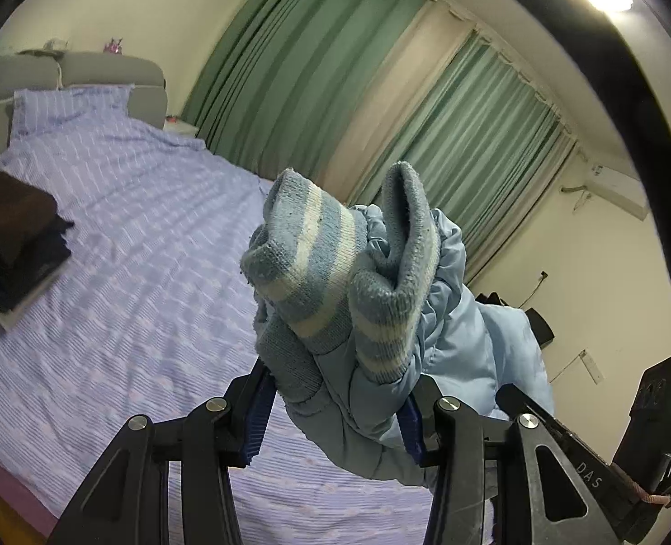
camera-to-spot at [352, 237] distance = 0.3 feet
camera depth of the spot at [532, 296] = 7.3 feet
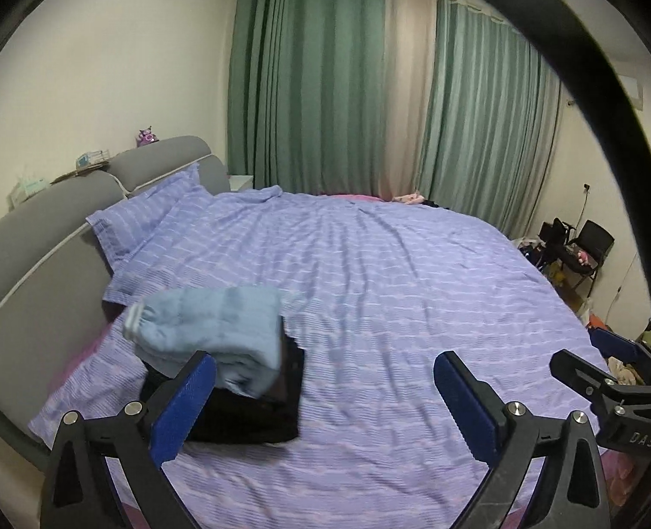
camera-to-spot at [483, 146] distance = 6.7 feet
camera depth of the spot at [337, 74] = 6.0 feet
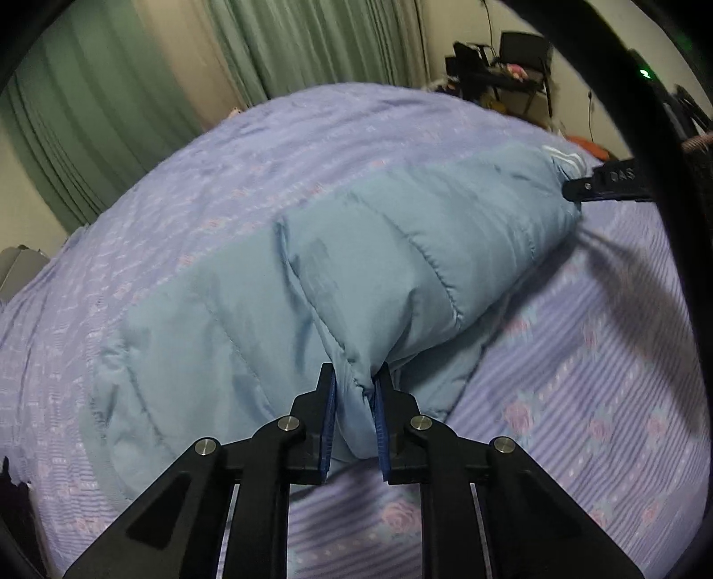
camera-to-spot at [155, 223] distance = 1.2 feet
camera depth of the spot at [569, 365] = 0.4 feet
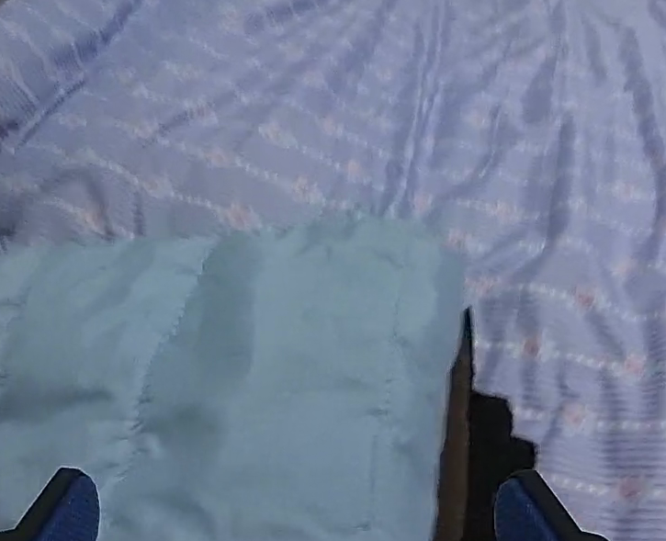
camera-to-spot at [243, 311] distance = 0.5 feet
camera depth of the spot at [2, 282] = 0.6 feet
